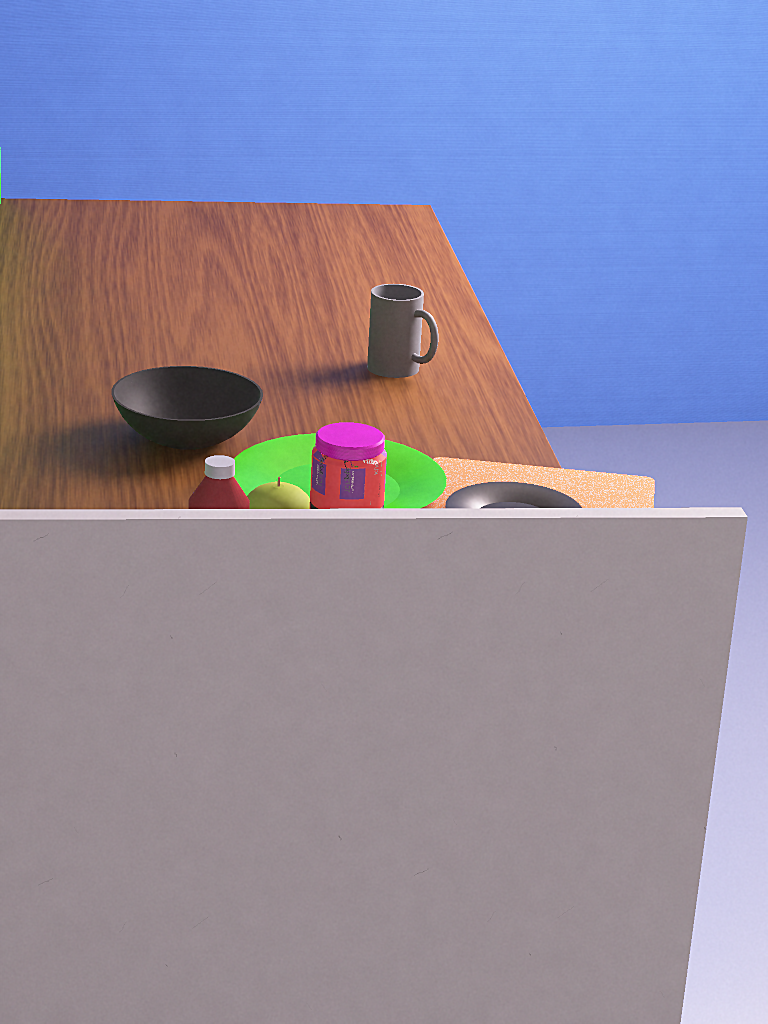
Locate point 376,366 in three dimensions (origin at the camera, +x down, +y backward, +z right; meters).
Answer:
(-0.188, -2.822, -0.010)

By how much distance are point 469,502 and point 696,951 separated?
1.078 metres

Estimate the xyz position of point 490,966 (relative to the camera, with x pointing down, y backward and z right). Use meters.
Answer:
(0.426, -2.052, 0.100)

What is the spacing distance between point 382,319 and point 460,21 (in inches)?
79.26

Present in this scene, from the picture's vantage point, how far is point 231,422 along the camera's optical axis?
2.525 m

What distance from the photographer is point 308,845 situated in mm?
1971

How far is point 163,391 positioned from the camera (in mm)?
2649

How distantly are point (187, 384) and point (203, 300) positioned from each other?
42.5 centimetres

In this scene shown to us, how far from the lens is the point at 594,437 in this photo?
5034mm

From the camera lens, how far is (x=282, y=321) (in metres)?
2.996

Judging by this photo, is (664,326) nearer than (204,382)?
No

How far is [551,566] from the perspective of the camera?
1.885 meters

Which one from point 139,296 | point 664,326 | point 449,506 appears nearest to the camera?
point 449,506

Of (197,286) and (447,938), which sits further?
(197,286)

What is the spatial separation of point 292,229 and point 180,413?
815 mm

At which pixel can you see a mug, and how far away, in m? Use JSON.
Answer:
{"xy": [398, 331], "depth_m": 2.794}

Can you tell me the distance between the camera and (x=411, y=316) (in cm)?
279.2

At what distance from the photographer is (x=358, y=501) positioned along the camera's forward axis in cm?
223.0
